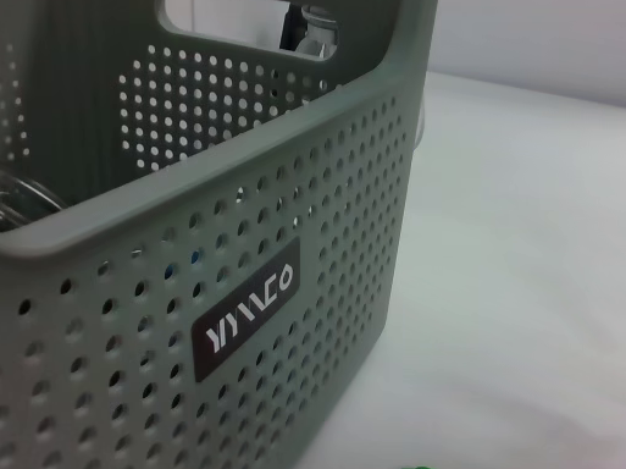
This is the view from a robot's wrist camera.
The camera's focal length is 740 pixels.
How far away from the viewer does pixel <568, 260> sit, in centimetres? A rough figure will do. 49 cm
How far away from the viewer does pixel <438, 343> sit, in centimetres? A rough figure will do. 40 cm
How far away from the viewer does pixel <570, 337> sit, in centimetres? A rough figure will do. 41 cm
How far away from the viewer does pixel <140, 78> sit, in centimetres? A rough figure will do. 44 cm
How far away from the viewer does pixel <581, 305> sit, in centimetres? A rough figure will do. 44 cm
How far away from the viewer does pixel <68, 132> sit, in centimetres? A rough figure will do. 45 cm
